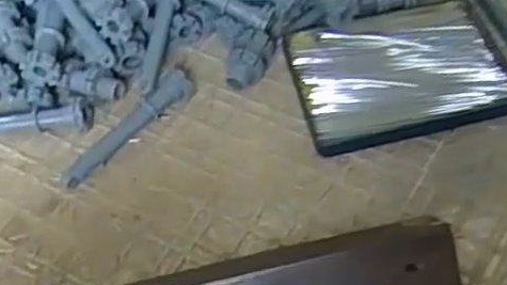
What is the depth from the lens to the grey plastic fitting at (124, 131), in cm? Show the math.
Opposite edges: (64, 176), (189, 76)
True span parallel to the image plane ≈ 9.6 cm
Span in the image = sqrt((189 - 64)^2 + (176 - 76)^2) = 160 px
Focal length ≈ 640 px
Depth = focal length * true span / span in the image = 640 * 9.6 / 160 = 38.4 cm
